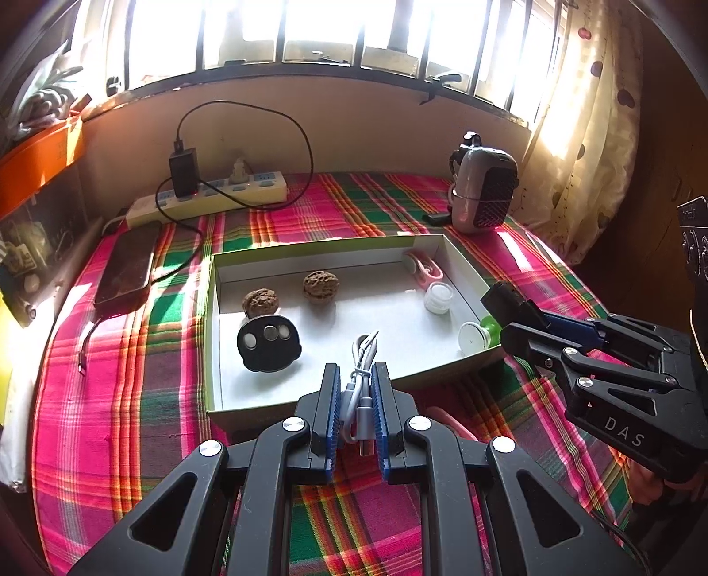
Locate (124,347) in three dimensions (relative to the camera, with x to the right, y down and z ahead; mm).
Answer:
(-203, 41, 175)

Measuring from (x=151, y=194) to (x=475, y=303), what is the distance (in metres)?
0.54

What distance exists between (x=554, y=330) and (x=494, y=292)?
50mm

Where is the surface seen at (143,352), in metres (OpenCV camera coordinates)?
(-0.179, 0.044, 0.178)

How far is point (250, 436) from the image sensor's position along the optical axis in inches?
5.97

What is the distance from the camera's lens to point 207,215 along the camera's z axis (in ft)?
1.11

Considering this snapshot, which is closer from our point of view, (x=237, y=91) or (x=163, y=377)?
(x=163, y=377)

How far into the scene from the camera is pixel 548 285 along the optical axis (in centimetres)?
32.2

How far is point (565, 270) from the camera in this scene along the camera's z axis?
365 millimetres

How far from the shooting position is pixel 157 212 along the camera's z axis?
0.30 m

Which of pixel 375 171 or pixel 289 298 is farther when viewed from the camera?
pixel 375 171

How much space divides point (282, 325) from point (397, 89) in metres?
0.48

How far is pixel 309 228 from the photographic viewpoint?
13.02 inches

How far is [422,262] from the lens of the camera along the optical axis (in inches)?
11.02

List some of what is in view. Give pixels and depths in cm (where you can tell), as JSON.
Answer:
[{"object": "white cardboard tray", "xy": [213, 337], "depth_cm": 18.2}, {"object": "bundled grey USB cable", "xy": [361, 386]}]

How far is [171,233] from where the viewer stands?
30.2 centimetres

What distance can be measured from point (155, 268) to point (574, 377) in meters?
0.37

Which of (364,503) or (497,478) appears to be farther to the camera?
(364,503)
